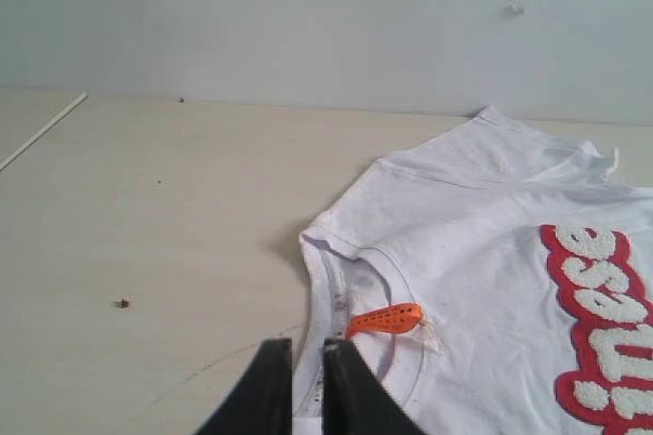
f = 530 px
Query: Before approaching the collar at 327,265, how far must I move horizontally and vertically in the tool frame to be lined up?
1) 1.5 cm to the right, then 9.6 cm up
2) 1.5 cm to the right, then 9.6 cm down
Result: 2)
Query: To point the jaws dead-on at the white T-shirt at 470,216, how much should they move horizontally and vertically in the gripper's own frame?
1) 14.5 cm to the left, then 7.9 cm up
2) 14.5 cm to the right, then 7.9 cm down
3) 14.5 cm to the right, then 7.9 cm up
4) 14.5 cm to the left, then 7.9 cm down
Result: 2)
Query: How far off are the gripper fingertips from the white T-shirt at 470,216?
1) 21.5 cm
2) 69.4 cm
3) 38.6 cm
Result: 3)
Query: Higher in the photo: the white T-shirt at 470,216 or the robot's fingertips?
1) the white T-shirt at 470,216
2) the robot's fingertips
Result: 1)
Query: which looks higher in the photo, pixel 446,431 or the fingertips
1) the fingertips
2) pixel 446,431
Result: 1)
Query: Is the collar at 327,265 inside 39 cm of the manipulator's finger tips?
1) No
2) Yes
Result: 2)
